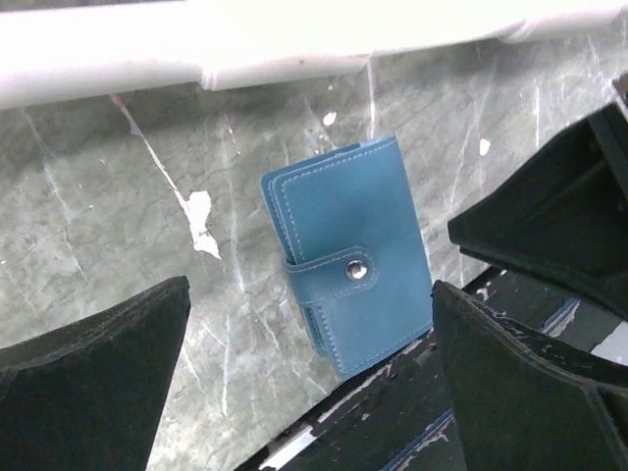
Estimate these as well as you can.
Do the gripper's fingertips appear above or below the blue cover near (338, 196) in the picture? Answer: In the picture, the gripper's fingertips are below the blue cover near (338, 196).
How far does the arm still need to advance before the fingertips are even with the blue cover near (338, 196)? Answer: The blue cover near (338, 196): 56 mm.
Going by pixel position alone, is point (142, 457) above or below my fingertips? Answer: Point (142, 457) appears below the fingertips in the photo.
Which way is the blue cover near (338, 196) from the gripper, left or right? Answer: Right, that's it.
